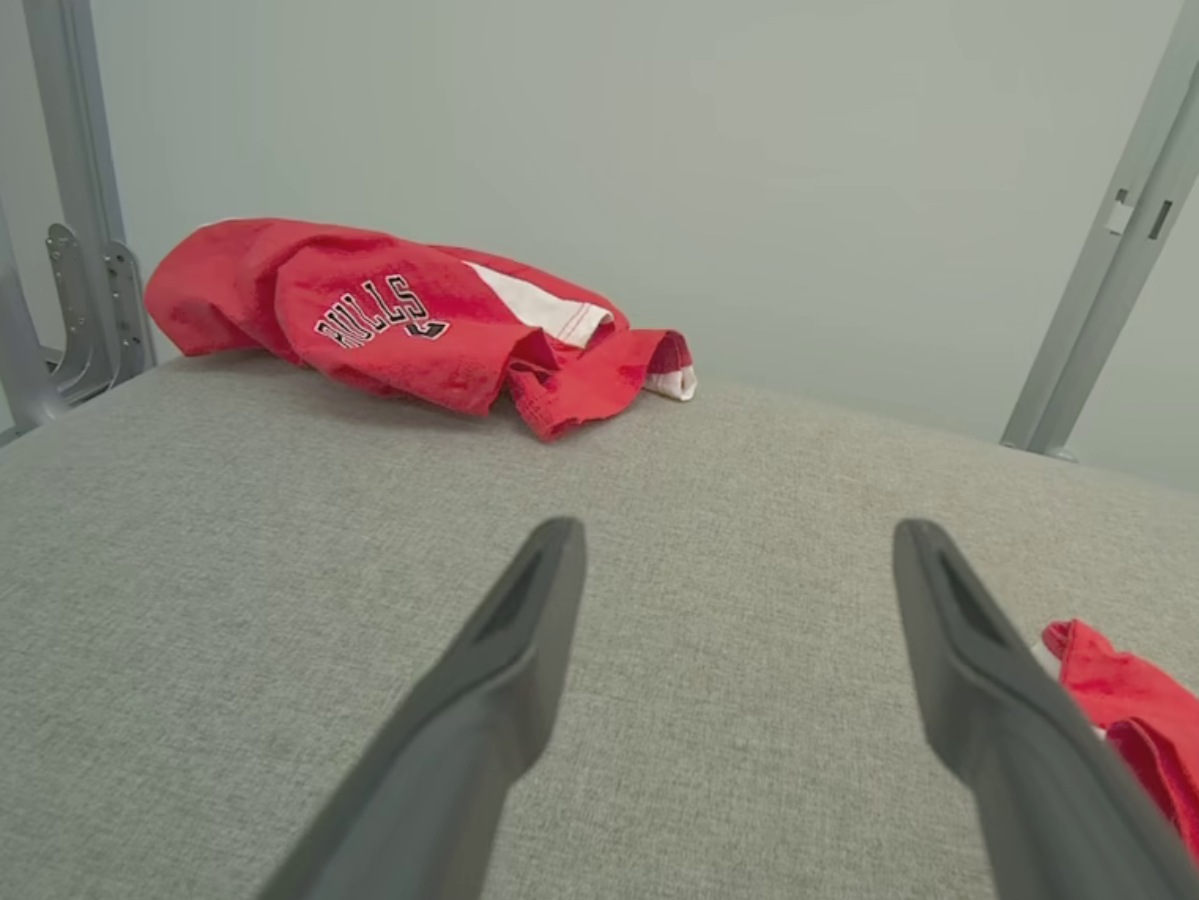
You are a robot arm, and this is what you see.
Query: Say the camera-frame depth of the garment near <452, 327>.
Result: It's 365 millimeters away.
